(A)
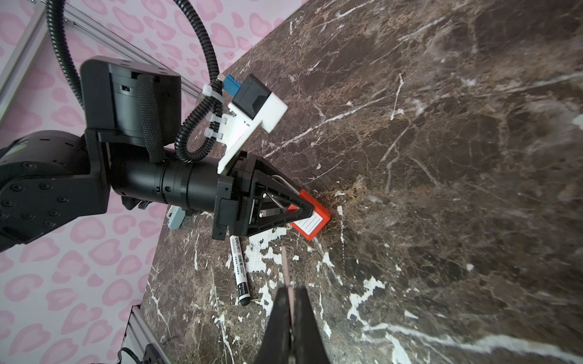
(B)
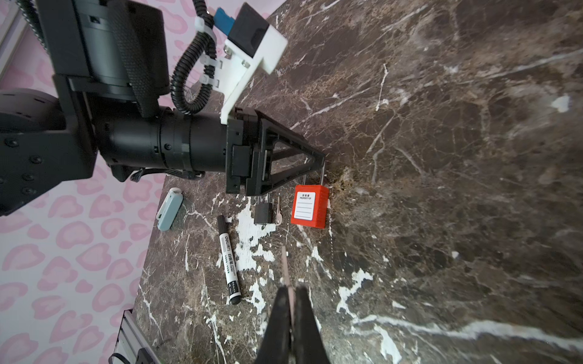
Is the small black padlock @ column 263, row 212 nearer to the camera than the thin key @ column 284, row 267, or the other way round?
thin key

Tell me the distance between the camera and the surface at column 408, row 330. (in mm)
166

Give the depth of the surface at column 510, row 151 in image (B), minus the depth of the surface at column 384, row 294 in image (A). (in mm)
-42

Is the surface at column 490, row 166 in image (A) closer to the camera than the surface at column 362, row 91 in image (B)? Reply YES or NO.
YES.

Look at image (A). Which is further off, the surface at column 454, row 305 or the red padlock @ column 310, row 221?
red padlock @ column 310, row 221

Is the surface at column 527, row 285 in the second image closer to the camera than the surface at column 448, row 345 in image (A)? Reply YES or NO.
YES.

